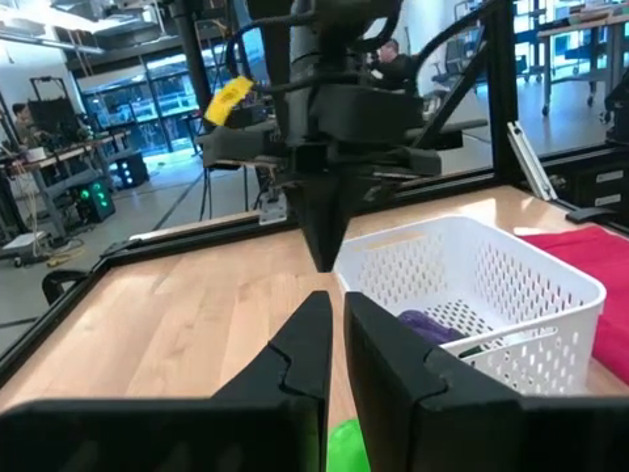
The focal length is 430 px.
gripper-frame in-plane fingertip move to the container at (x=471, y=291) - Right by 6.3in, then down by 5.4in
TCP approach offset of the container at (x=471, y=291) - 11.3in
